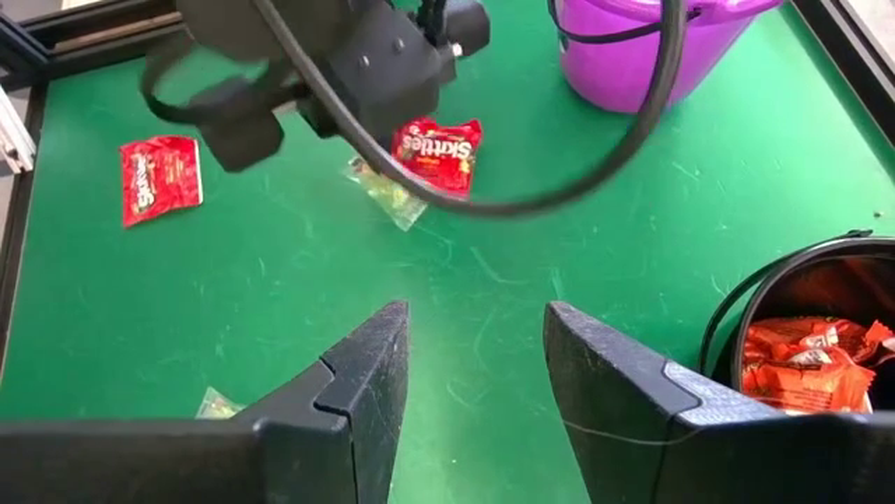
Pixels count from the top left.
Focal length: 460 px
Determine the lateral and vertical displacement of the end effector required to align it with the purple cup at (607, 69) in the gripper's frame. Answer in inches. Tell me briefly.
Shift 4.0 in right and 2.4 in up.
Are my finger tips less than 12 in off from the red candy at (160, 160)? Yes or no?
No
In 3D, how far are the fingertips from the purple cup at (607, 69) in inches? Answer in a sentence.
The purple cup at (607, 69) lies roughly 10.5 in from the fingertips.
